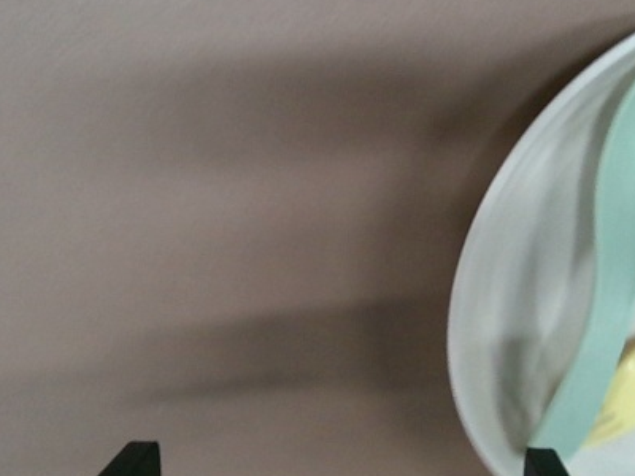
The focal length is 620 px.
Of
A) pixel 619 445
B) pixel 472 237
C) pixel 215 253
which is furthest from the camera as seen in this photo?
pixel 619 445

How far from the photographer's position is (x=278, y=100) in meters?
0.189

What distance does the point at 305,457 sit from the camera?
0.235 m

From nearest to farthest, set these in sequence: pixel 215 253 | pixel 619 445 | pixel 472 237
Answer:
pixel 472 237 < pixel 215 253 < pixel 619 445

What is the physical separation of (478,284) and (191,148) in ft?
0.329

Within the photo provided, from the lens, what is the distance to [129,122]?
191mm

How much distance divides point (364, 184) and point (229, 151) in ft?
0.142

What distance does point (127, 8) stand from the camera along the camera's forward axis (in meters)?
0.180

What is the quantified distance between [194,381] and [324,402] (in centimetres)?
4.7

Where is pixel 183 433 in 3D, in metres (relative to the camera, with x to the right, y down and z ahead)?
(-0.049, 0.072, 0.230)

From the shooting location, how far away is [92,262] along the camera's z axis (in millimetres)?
207

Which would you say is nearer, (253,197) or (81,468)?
(253,197)

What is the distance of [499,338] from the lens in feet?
0.699

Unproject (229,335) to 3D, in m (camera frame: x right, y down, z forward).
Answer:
(-0.030, 0.034, 0.216)

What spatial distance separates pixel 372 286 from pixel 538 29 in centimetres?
9.8

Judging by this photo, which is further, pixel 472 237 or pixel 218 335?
pixel 218 335

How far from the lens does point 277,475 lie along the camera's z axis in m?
0.237

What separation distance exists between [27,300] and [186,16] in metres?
0.107

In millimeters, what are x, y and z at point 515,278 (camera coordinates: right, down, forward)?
(68, 14, 207)

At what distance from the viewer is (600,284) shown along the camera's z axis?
0.628ft

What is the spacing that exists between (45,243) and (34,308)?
2.4 centimetres

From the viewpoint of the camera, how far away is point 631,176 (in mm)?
183

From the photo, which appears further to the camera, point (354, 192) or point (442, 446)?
point (442, 446)
